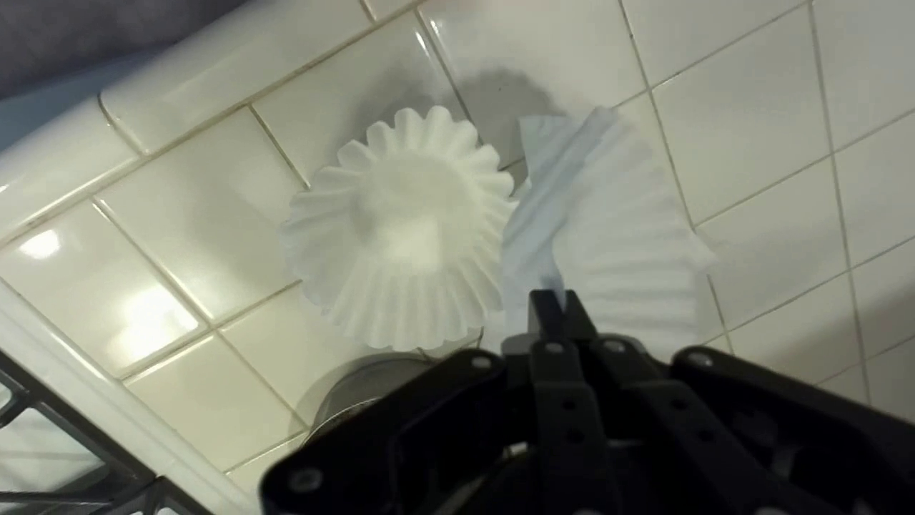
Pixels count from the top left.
Measure the width of the thin white paper bowl at (392, 227) from the image. (in cm) Use a full sentence.
The width of the thin white paper bowl at (392, 227) is 14.3 centimetres.
